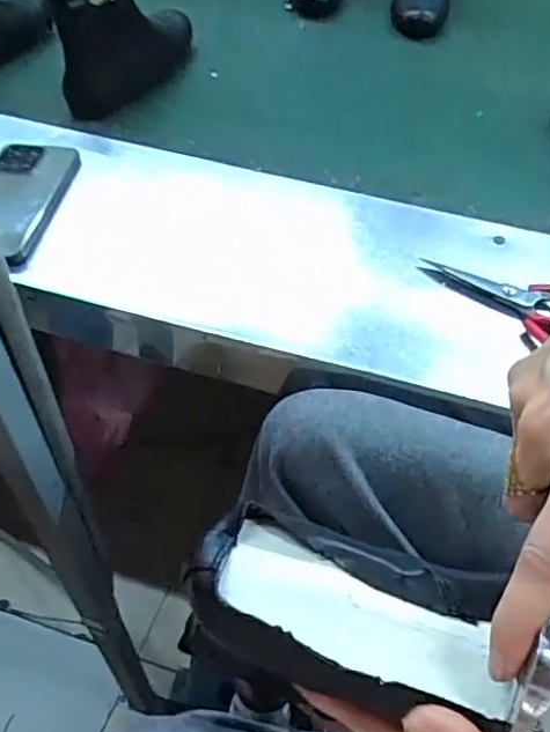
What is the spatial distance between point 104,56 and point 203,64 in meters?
0.170

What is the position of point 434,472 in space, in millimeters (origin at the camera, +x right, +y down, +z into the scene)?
(114, 76, 465)

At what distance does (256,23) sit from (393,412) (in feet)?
2.344

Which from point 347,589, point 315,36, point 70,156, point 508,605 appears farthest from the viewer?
point 315,36

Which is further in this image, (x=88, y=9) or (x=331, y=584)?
(x=88, y=9)

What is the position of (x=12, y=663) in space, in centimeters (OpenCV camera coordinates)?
(-43.5, 49.5, 111.9)

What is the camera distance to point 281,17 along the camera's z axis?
1010mm

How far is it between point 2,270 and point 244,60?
1.982 ft

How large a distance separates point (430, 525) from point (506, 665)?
22.9 centimetres

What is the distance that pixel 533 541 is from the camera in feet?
0.754

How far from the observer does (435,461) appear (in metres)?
0.467

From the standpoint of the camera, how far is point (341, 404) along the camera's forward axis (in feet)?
1.650

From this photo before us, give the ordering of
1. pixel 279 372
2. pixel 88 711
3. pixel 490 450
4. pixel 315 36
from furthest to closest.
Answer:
pixel 88 711, pixel 315 36, pixel 279 372, pixel 490 450

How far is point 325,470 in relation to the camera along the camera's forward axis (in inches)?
19.12

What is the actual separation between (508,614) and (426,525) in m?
0.231

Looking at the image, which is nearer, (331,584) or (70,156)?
(331,584)

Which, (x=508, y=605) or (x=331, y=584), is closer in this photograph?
(x=508, y=605)

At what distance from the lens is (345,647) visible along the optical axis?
0.265 m

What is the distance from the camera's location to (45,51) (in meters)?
0.852

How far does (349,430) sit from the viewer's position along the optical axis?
0.482 metres

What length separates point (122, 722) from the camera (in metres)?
1.056

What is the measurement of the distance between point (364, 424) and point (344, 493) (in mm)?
52

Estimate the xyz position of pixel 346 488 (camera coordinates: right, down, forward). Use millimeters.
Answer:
(53, 90, 481)
